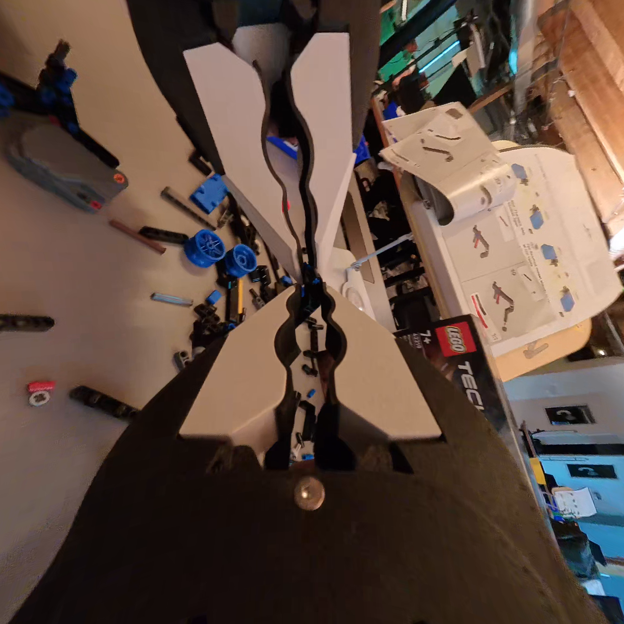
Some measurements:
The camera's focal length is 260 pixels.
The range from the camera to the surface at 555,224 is 40.8 cm.
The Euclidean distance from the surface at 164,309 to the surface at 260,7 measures 18.9 cm.
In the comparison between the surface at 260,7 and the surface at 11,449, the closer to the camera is the surface at 260,7.
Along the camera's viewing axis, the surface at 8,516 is 12.4 cm out.
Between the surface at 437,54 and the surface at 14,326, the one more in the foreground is the surface at 14,326.
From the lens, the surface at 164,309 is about 21.2 cm away.
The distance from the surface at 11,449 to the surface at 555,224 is 63.2 cm.
